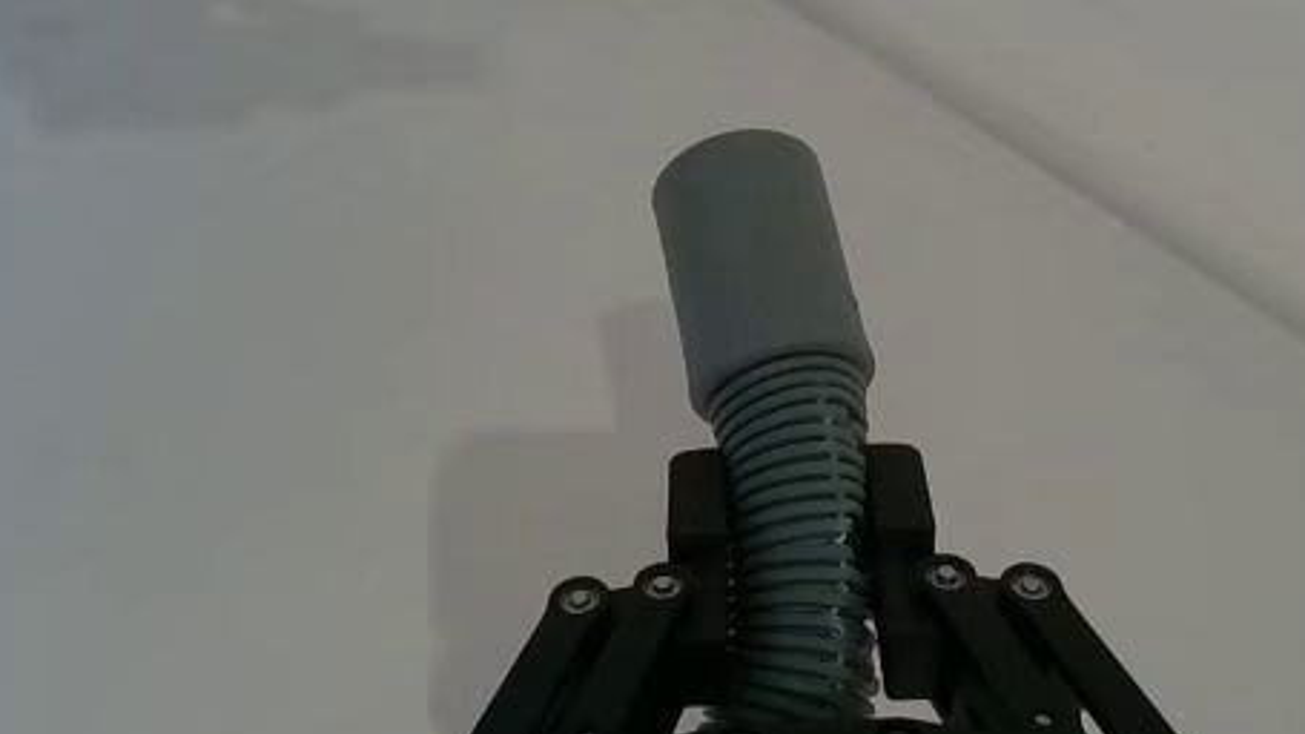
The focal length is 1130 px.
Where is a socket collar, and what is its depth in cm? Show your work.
Location: (758, 268)
Opposite edges: (671, 283), (842, 248)
Apparent size = √((842 − 671)² + (283 − 248)²) = 175 px
Actual size ≈ 2.7 cm
Distance = focal length × actual size / apparent size = 1130 × 2.7 / 175 = 17.4 cm
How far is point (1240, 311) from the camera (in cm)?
33.8
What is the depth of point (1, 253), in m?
0.262
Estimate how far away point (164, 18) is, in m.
0.317
